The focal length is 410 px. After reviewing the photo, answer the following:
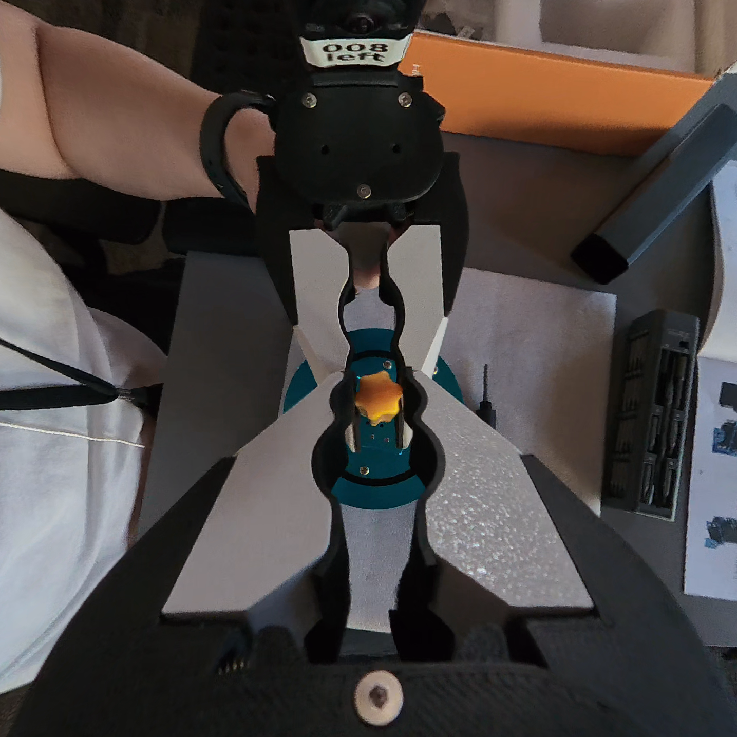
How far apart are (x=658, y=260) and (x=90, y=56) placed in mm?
476

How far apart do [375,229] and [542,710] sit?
8.07 inches

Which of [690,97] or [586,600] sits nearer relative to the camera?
[586,600]

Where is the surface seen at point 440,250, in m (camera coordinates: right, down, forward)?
(0.033, -0.051, 0.192)

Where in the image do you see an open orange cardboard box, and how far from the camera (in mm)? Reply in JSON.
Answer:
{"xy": [533, 77], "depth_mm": 344}

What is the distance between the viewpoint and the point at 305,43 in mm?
157

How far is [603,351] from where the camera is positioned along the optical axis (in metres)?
0.364

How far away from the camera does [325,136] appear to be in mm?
187

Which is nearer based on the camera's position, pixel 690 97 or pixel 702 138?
pixel 690 97

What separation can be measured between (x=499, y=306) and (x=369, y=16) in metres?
0.268

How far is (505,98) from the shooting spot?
0.366 m

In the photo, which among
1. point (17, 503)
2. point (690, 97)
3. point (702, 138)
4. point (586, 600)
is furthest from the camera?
point (702, 138)

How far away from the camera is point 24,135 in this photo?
0.320 metres

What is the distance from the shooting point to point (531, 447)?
342 mm

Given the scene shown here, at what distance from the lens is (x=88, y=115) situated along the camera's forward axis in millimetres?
312

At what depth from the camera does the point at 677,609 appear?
58 mm

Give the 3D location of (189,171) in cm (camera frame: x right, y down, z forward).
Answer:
(-12.2, -13.2, 30.6)

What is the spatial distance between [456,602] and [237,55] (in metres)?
0.466
